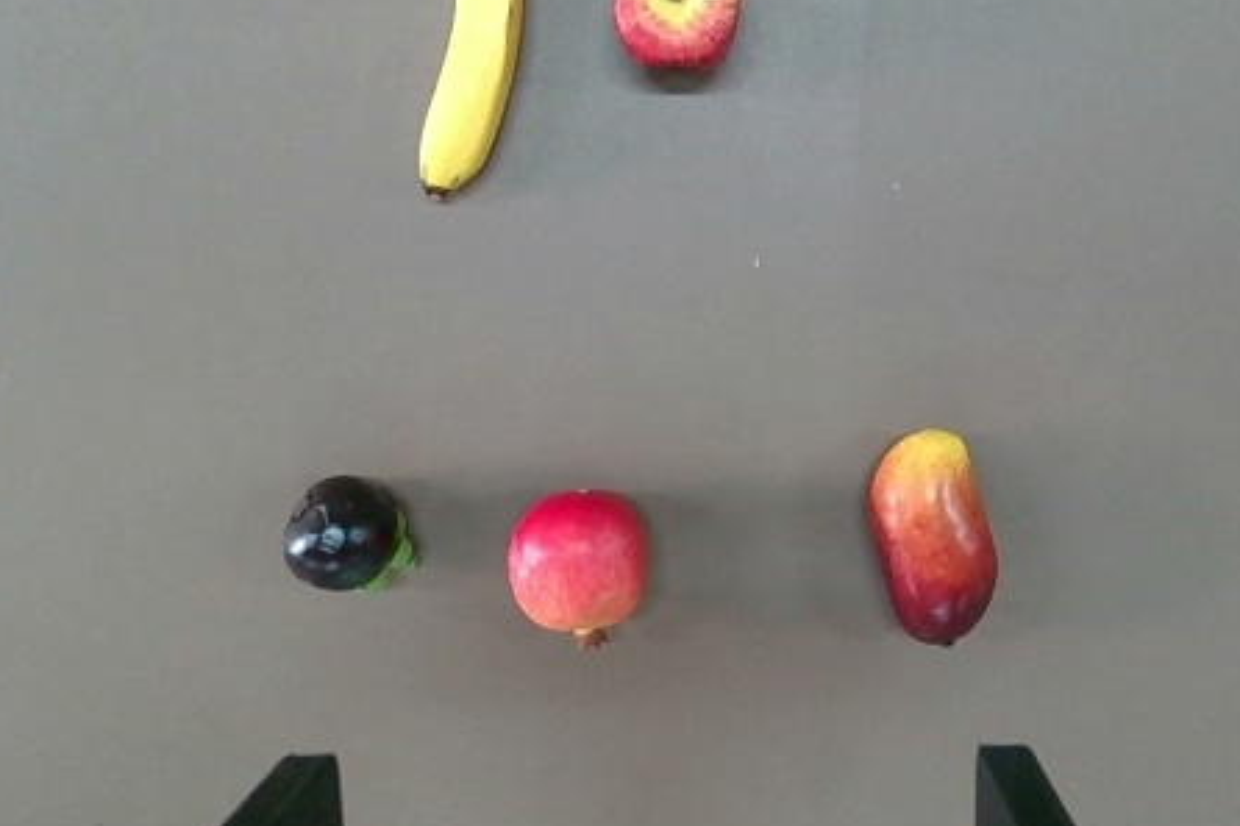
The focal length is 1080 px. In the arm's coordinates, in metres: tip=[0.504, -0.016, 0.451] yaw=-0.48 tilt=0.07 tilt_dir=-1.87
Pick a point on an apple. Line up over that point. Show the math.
Apple: at (676, 6)
Spot straight below the gripper: (706, 353)
Offset right in the picture ≈ -0.010 m
Offset up in the picture ≈ 0.181 m
Picture right, in the arm's axes = (cos(yaw), sin(yaw)) = (cos(-0.48), sin(-0.48)) = (0.887, -0.462)
Picture up, in the arm's axes = (-sin(yaw), cos(yaw)) = (0.462, 0.887)
Move = offset right * picture right + offset up * picture up = -0.010 * (0.887, -0.462) + 0.181 * (0.462, 0.887) = (0.075, 0.165) m
New position = tip + move = (0.504, -0.016) + (0.075, 0.165) = (0.579, 0.149) m
Length of the move = sqrt(0.075^2 + 0.165^2) = 0.181 m
Lined up already (within 0.02 m)? 0.181 >= 0.02, so no
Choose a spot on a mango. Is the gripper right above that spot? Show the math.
Mango: at (932, 535)
Spot straight below the gripper: (706, 353)
Offset right in the picture ≈ 0.121 m
Offset up in the picture ≈ -0.095 m
Picture right, in the arm's axes = (cos(yaw), sin(yaw)) = (cos(-0.48), sin(-0.48)) = (0.887, -0.462)
Picture up, in the arm's axes = (-sin(yaw), cos(yaw)) = (0.462, 0.887)
Move = offset right * picture right + offset up * picture up = 0.121 * (0.887, -0.462) + (-0.095) * (0.462, 0.887) = (0.063, -0.140) m
New position = tip + move = (0.504, -0.016) + (0.063, -0.140) = (0.567, -0.156) m
Length of the move = sqrt(0.063^2 + (-0.140)^2) = 0.154 m
Lined up (within 0.02 m)? 0.154 >= 0.02, so no
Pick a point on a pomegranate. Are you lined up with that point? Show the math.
Pomegranate: at (576, 565)
Spot straight below the gripper: (706, 353)
Offset right in the picture ≈ -0.070 m
Offset up in the picture ≈ -0.102 m
Picture right, in the arm's axes = (cos(yaw), sin(yaw)) = (cos(-0.48), sin(-0.48)) = (0.887, -0.462)
Picture up, in the arm's axes = (-sin(yaw), cos(yaw)) = (0.462, 0.887)
Move = offset right * picture right + offset up * picture up = -0.070 * (0.887, -0.462) + (-0.102) * (0.462, 0.887) = (-0.109, -0.058) m
New position = tip + move = (0.504, -0.016) + (-0.109, -0.058) = (0.395, -0.074) m
Length of the move = sqrt((-0.109)^2 + (-0.058)^2) = 0.123 m
Lined up (within 0.02 m)? 0.123 >= 0.02, so no
